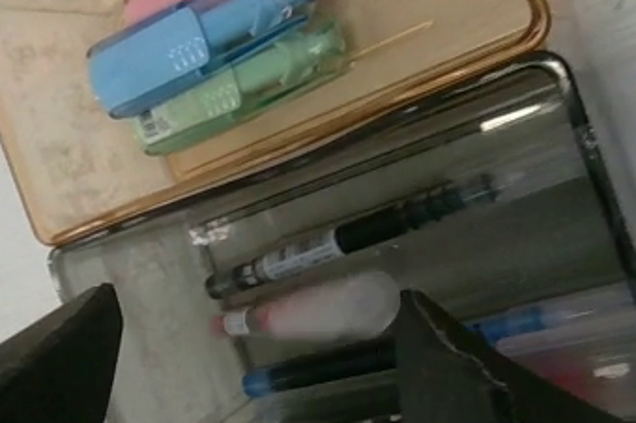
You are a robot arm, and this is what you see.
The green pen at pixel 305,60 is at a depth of 227 millimeters.
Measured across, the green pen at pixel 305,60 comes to 17 millimeters.
